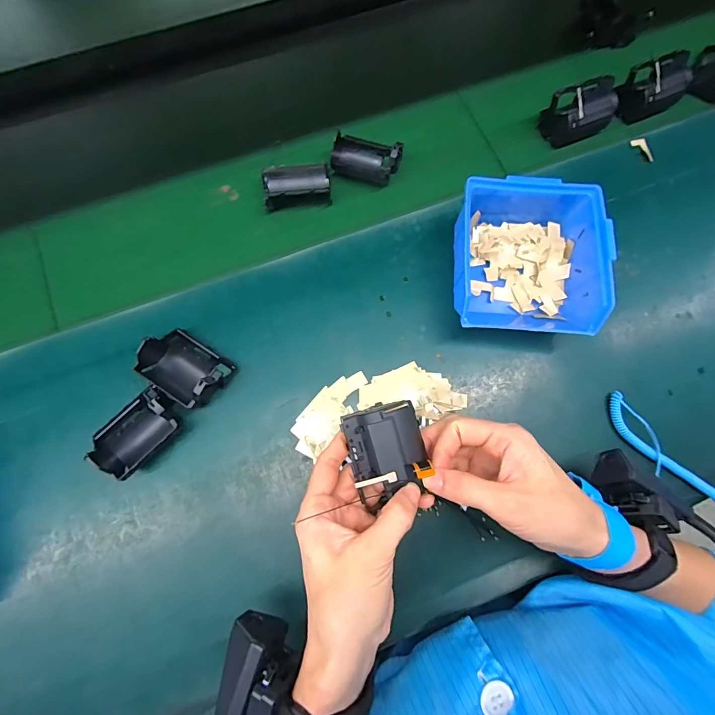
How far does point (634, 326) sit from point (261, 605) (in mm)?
433

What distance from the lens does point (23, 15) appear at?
0.496 meters

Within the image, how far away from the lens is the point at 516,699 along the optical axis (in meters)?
0.218

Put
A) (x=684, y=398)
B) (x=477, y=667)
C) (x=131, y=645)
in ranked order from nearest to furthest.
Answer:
1. (x=477, y=667)
2. (x=131, y=645)
3. (x=684, y=398)

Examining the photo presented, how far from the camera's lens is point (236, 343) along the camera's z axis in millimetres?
372

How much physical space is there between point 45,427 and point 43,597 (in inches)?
5.55

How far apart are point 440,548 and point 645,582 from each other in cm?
14.6

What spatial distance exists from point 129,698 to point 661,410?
1.722 ft

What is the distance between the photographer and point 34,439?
349 mm

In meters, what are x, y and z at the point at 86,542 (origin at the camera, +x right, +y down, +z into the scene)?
(-0.231, 0.157, 0.331)

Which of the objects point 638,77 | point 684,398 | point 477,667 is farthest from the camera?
point 638,77

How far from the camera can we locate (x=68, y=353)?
14.24 inches

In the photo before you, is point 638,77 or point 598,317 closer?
point 598,317

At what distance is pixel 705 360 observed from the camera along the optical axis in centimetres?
37.7

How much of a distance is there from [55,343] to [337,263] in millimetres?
275

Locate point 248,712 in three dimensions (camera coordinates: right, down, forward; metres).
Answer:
(-0.064, 0.209, 0.229)

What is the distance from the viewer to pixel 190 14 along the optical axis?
509 mm

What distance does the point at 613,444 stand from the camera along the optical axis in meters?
0.357

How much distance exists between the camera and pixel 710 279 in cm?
39.9

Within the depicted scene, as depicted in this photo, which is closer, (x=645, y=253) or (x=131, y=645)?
(x=131, y=645)

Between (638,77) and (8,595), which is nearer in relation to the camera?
(8,595)

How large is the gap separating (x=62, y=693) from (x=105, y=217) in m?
0.435

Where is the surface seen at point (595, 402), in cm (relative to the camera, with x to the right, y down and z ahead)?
(22.6, 4.3, 36.9)
